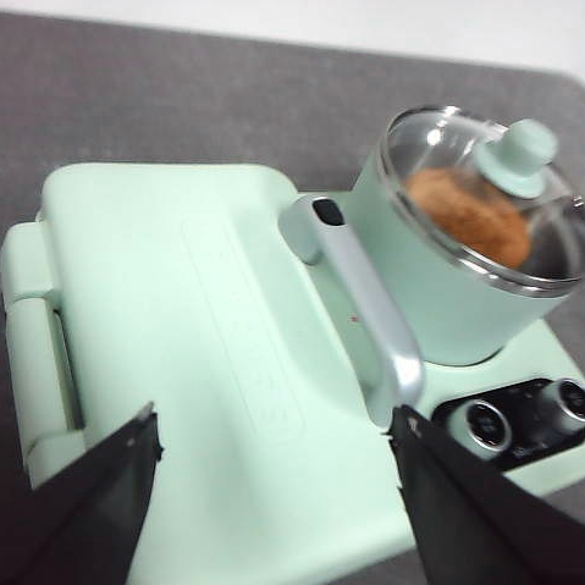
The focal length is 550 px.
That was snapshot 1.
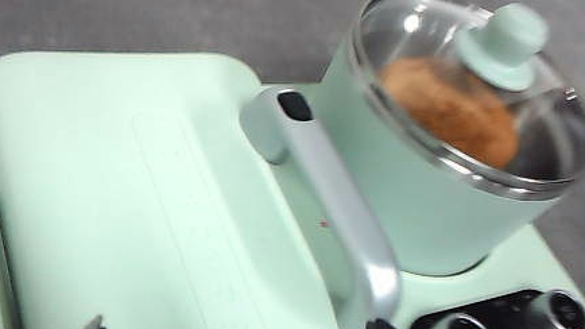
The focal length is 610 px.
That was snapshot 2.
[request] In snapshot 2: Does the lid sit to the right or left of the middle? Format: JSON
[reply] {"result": "right"}
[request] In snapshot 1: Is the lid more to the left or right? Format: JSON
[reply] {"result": "right"}
